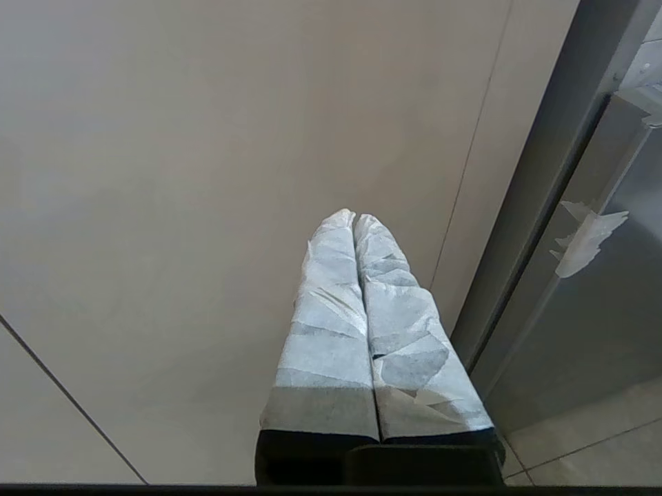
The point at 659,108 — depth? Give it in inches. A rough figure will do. 15 inches.
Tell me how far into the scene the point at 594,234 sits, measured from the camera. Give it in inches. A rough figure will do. 18 inches.
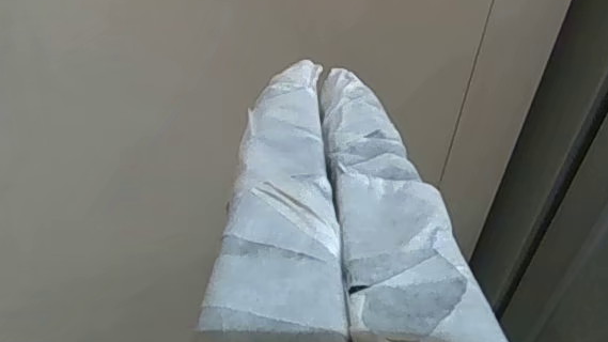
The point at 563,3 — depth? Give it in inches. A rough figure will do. 19 inches.
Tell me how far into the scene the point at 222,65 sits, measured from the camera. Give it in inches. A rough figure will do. 15 inches.
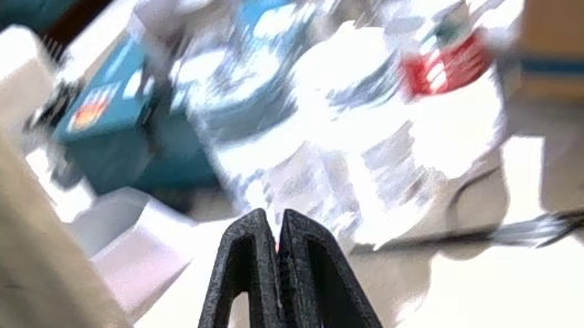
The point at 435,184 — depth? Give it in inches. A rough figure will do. 21 inches.
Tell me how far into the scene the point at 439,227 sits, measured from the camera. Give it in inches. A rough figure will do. 19 inches.
